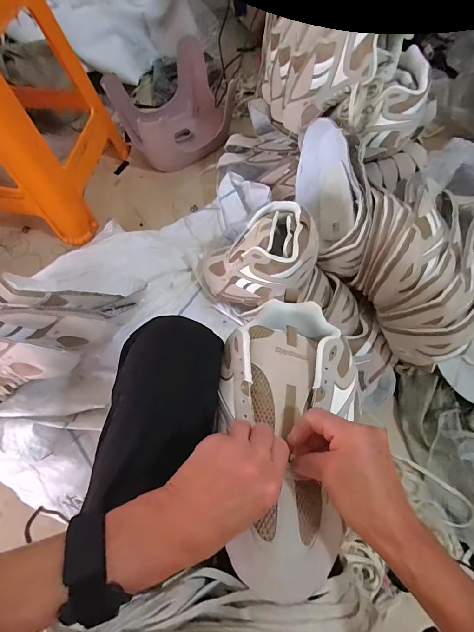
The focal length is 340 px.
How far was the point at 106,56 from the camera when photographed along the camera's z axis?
3.406 feet

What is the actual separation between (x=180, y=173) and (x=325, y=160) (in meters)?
0.467

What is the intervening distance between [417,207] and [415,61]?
0.276 meters

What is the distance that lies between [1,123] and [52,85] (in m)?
0.459

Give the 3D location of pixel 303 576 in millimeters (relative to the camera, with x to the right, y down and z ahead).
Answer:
(52, 206, 269)

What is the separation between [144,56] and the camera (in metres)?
1.089

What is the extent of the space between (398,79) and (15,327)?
77.1 cm

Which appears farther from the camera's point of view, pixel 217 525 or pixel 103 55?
pixel 103 55

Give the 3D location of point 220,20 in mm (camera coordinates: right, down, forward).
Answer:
(-51, -887, 1020)

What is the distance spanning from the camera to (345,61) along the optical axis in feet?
1.768

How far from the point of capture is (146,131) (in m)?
0.806

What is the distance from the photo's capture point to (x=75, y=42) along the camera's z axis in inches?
39.35

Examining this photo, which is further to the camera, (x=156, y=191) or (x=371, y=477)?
(x=156, y=191)

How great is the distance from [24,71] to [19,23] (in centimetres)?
11.0

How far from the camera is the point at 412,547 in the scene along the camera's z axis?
22.4cm

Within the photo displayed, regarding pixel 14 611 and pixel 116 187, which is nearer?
pixel 14 611

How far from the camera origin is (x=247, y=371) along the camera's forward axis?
318 millimetres

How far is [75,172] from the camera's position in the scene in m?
0.803

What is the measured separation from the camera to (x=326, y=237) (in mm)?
686

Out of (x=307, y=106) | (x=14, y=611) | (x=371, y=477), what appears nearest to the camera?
(x=14, y=611)

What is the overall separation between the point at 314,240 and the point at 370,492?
437mm

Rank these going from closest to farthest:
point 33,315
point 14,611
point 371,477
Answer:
point 14,611 < point 371,477 < point 33,315

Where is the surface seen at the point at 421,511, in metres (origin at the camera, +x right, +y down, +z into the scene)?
(0.332, 0.352, 0.613)
